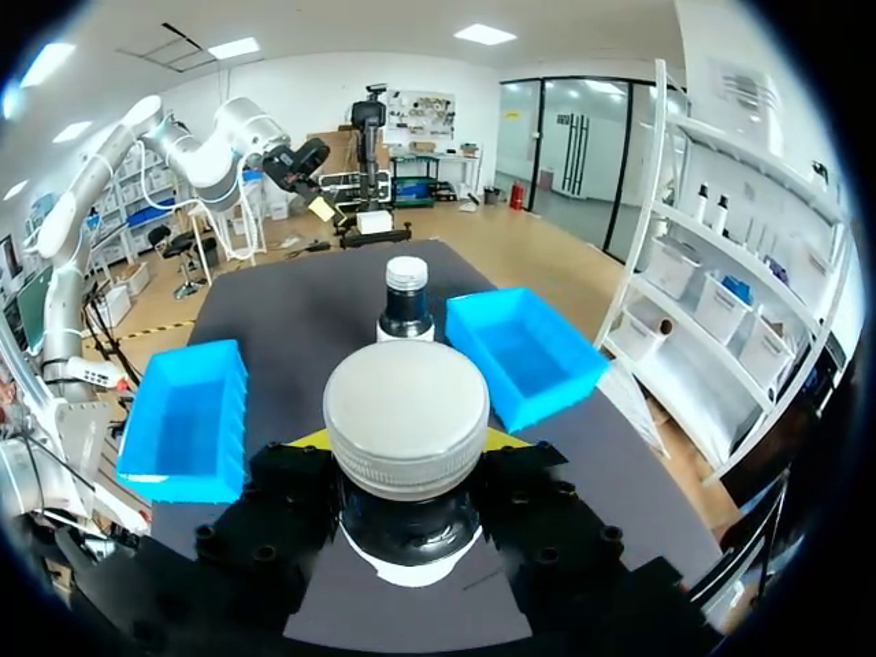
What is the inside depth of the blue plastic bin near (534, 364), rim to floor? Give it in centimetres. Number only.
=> 7
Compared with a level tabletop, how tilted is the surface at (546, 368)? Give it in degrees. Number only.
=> 3
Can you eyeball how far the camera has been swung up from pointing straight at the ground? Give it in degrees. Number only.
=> 52
